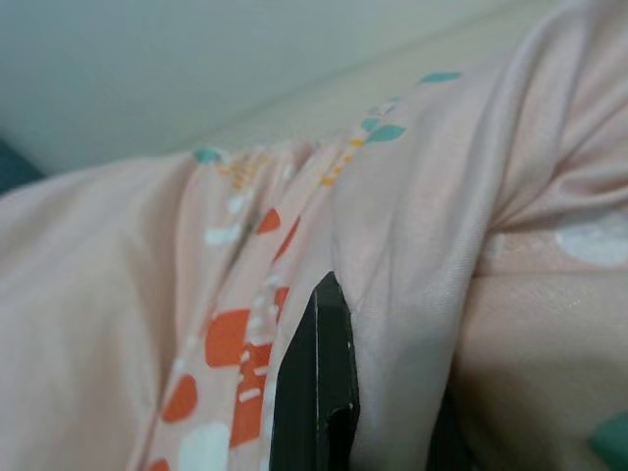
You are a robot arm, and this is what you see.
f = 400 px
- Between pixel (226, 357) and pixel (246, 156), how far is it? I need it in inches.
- 6.2 inches
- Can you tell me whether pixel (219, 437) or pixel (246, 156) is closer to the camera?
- Pixel (219, 437)
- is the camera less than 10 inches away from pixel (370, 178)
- Yes
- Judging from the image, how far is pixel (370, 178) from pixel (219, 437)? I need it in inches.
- 3.6 inches
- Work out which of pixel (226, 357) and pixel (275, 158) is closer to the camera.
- Pixel (226, 357)
